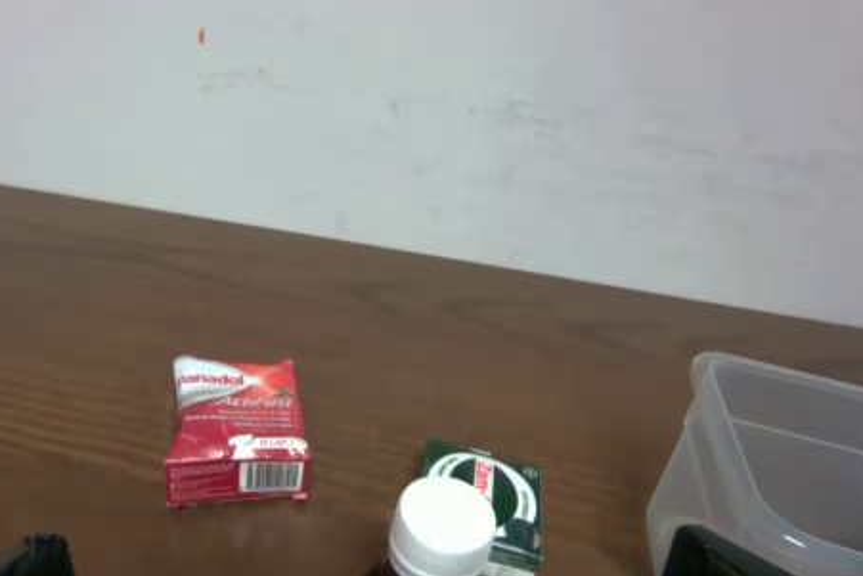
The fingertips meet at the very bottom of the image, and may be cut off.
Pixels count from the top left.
* **the white cap from gripper fingertips:** 8.5 cm.
* **end effector tip to the green Zam-Buk box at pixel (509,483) distance:** 23.8 cm.
